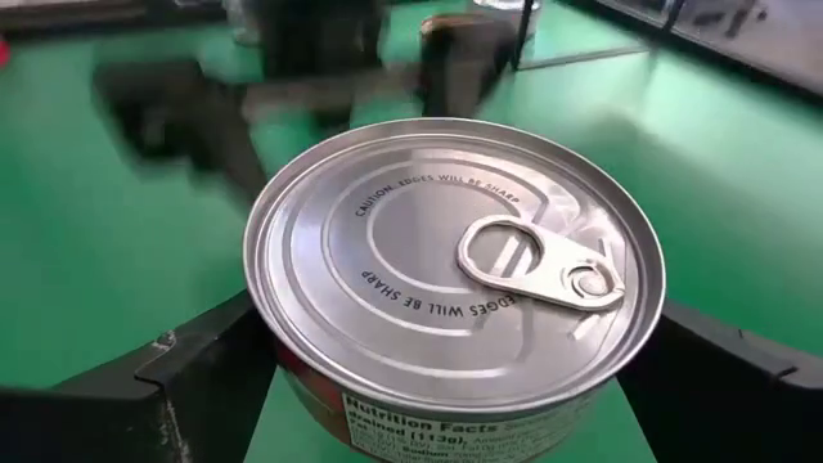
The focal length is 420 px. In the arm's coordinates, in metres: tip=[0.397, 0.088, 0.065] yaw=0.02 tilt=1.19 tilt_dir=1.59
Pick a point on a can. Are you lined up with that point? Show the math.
Can: at (452, 290)
Spot straight below the gripper: (450, 303)
Gap right in the image ≈ -0.002 m
Gap up in the image ≈ -0.017 m, ignoring height (the point only appears above the landing spot because of the viewpoint)
Image right, in the arm's axes = (cos(yaw), sin(yaw)) = (cos(0.02), sin(0.02)) = (1.000, 0.020)
Image up, in the arm's axes = (-sin(yaw), cos(yaw)) = (-0.020, 1.000)
Move = gap right * image right + gap up * image up = -0.002 * (1.000, 0.020) + (-0.017) * (-0.020, 1.000) = (-0.002, -0.017) m
Goal = tip + move = (0.397, 0.088) + (-0.002, -0.017) = (0.395, 0.071) m
Distance to move = sqrt((-0.002)^2 + (-0.017)^2) = 0.017 m
Lined up (within 0.02 m)? 0.017 < 0.02, so yes
